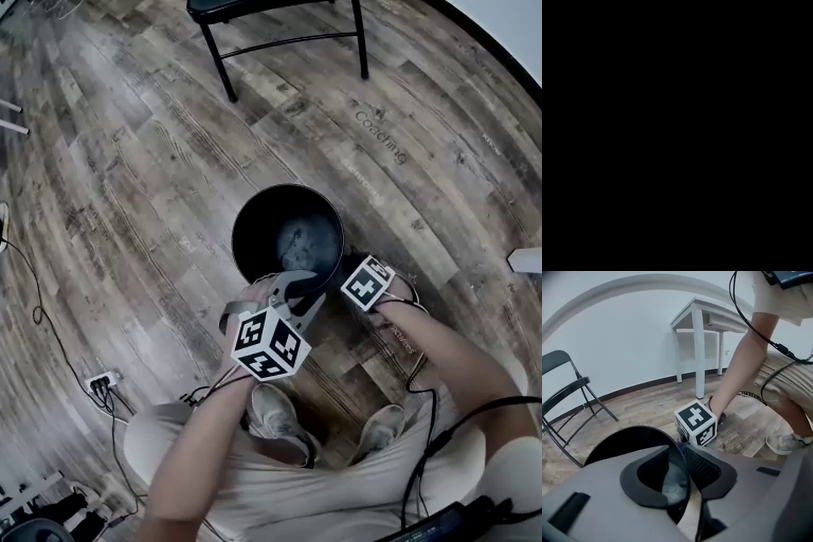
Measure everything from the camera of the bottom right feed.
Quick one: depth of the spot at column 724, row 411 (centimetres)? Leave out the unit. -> 55.3
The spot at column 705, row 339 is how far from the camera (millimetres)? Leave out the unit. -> 1013
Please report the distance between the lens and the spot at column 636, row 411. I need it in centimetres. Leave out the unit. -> 69.4
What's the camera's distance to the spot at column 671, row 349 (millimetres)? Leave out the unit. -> 987
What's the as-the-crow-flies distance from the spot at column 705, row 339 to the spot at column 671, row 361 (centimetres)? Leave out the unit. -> 64.1
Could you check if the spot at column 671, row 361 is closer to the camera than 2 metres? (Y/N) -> Y
